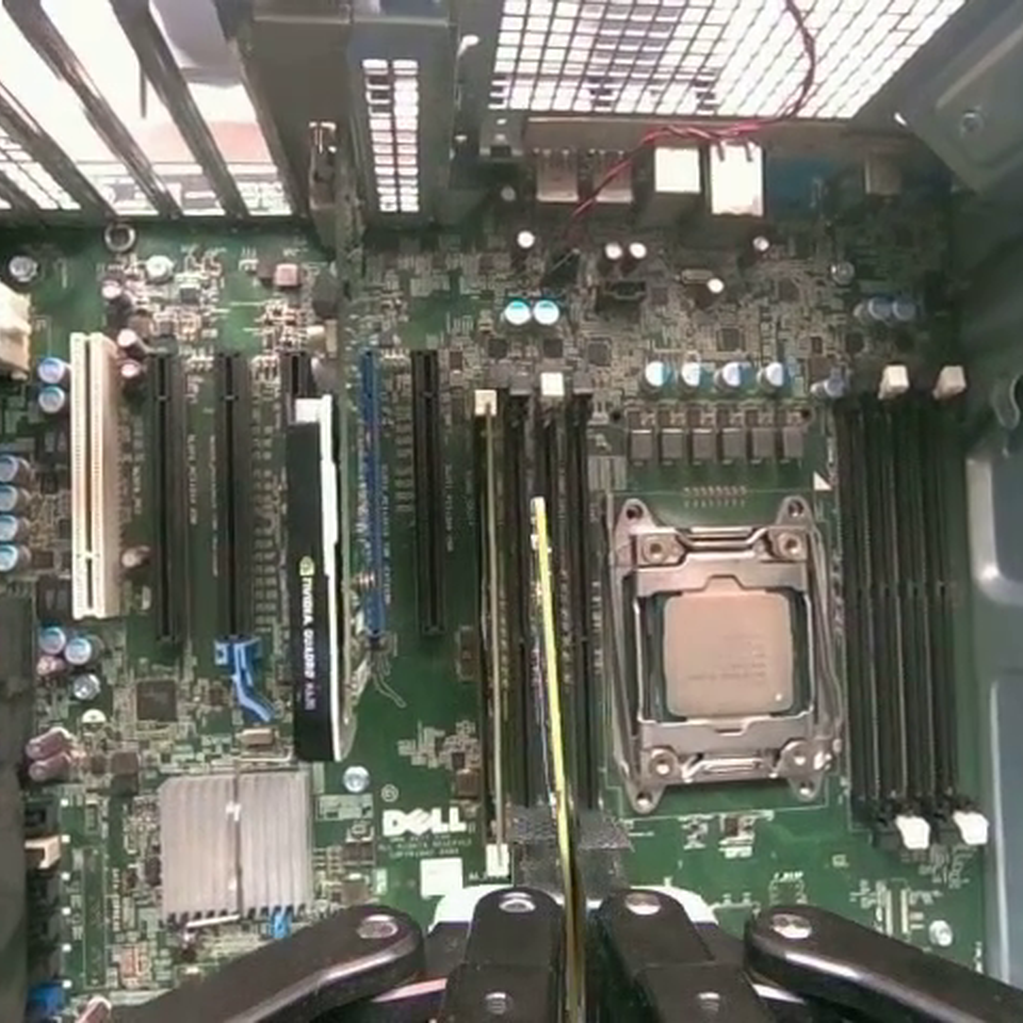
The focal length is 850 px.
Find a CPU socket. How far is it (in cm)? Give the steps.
Position in the image: (719, 608)
Edge pixels: (715, 526), (730, 781)
Size in the image = √((730 - 715)² + (781 - 526)²) = 255 px
Actual size ≈ 8.4 cm
Depth = focal length × actual size / size in the image = 850 × 8.4 / 255 = 28.0 cm
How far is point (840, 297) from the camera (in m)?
0.293
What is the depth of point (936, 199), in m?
0.297
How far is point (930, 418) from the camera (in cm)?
29.2
